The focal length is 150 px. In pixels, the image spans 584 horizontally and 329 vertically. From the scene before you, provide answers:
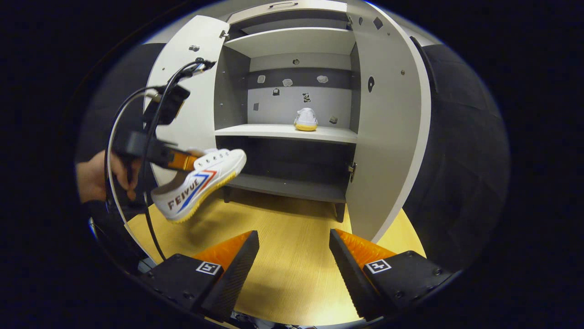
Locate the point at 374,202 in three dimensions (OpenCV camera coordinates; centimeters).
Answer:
(13.1, 6.2, 20.1)

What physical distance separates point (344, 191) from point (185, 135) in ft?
1.725

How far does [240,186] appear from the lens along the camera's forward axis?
474 mm

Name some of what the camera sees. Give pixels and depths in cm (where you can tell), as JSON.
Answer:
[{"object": "yellow wooden floor", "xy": [292, 256], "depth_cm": 33.9}, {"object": "shoe cabinet", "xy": [292, 133], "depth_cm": 37.8}, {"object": "held shoe", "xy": [198, 183]}]

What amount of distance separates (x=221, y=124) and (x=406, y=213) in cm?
125.5

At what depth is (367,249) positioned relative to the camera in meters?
0.090

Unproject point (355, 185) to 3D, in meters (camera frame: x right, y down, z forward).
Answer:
(0.154, 0.048, 0.330)

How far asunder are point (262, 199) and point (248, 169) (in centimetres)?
15.7

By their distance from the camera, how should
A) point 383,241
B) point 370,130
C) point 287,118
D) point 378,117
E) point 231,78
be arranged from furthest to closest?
point 287,118 > point 231,78 > point 383,241 > point 370,130 > point 378,117

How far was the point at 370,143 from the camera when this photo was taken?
0.247 metres

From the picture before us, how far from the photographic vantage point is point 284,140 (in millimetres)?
684

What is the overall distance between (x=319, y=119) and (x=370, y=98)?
0.376 metres

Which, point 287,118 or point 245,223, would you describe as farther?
point 287,118

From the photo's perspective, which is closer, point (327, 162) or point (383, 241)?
point (383, 241)

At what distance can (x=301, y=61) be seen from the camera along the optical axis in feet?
1.616

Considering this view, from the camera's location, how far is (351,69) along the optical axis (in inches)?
17.90

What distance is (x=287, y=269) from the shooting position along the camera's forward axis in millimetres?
293

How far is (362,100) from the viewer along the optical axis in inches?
11.49
